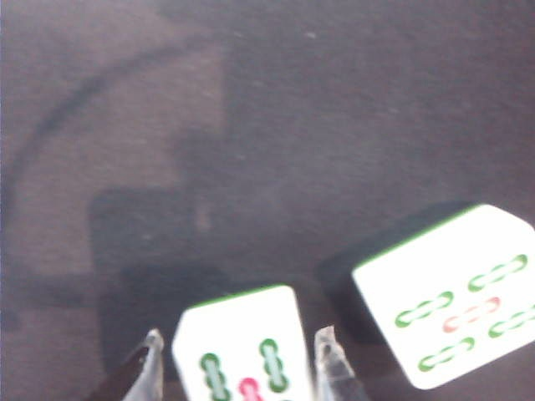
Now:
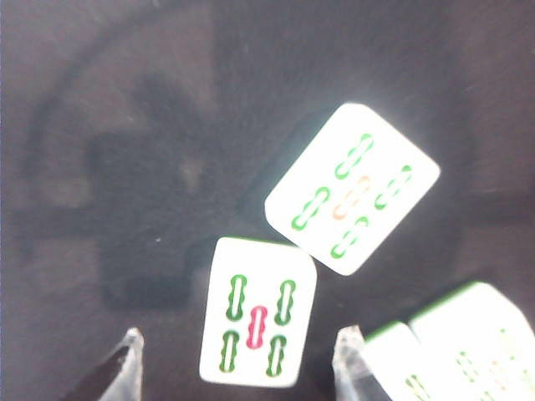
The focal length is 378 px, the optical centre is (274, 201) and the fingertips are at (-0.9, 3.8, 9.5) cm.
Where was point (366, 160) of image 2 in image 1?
[508, 282]
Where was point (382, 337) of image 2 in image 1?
out of view
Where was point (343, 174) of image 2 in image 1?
[476, 286]
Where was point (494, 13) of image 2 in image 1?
out of view
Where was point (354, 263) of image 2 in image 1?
[435, 381]
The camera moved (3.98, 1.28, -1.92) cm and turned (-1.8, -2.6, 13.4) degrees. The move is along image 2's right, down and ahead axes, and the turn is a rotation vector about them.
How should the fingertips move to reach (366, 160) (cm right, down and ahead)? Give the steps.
Same point in image 1: (508, 282)
Lens distortion: small
With the camera's turn undone = (508, 282) rotated by (1.8, 2.6, -13.4) degrees = (543, 212)
Shift in x = 543 - 366 = 177 px
Pixels from centre = 543 - 274 = 269 px
Depth = (focal length × move right - pixels from centre × move ahead) / shift = (378 × 3.98 - 269 × (-1.92)) / 177 = (1504.44 - (-516.48)) / 177 = 2020.92 / 177 = 11.4 cm
Right of the camera = (x - centre x) × depth / focal length = (366 - 274) × 11.4 / 378 = 2.8 cm
Down from the camera = (y - centre y) × depth / focal length = (160 - 201) × 11.4 / 378 = -1.2 cm
Offset = (right, down, depth) - fingertips = (2.8, -1.2, 11.4) - (-0.9, 3.8, 9.5) = (3.7, -5.0, 1.9) cm
If I closed now, would that point be between the fingertips? no
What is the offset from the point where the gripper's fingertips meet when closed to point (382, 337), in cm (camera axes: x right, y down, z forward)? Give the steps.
Same point in image 1: out of view, so can't triangulate
Depth by eye ≈ 14.7 cm
Right of the camera = (x - centre x) × depth / focal length = (382 - 274) × 14.7 / 378 = 4.2 cm
Down from the camera = (y - centre y) × depth / focal length = (337 - 201) × 14.7 / 378 = 5.3 cm
Offset = (right, down, depth) - fingertips = (4.2, 5.3, 14.7) - (-0.9, 3.8, 9.5) = (5.1, 1.5, 5.2) cm
If I closed now, would that point be between the fingertips? no
